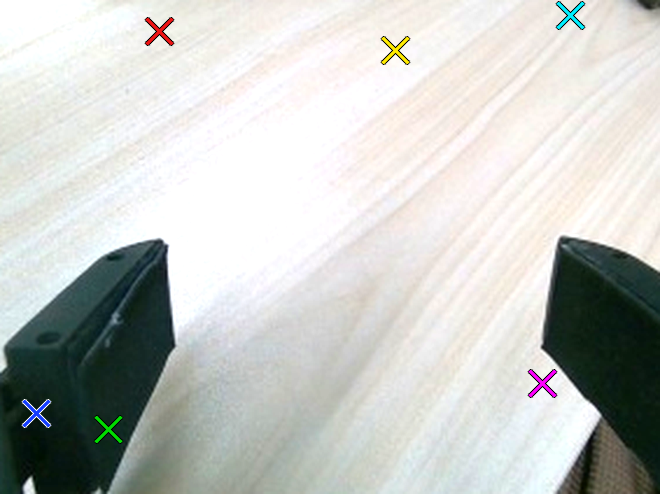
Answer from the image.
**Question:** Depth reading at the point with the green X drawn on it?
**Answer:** It's about 7.1 centimeters away.

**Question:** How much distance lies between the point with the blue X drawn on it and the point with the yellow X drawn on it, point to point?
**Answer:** Roughly 16.1 centimeters in a straight line.

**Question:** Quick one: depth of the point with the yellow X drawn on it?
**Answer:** Roughly 18.0 centimeters.

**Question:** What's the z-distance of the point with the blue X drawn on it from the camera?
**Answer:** The camera is 6.4 centimeters from the point with the blue X drawn on it.

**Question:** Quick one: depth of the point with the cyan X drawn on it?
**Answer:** Around 21.3 centimeters.

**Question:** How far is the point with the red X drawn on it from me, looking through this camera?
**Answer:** About 15.8 centimeters from the camera.

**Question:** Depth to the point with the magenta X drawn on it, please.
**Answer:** 14.5 centimeters from the camera.

